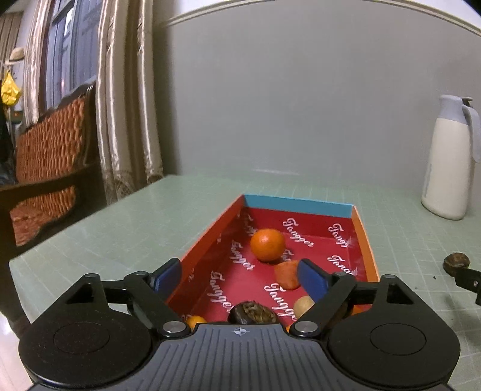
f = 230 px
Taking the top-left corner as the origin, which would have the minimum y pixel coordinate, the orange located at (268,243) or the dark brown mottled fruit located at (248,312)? The orange.
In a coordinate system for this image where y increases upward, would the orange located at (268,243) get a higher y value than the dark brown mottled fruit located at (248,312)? Yes.
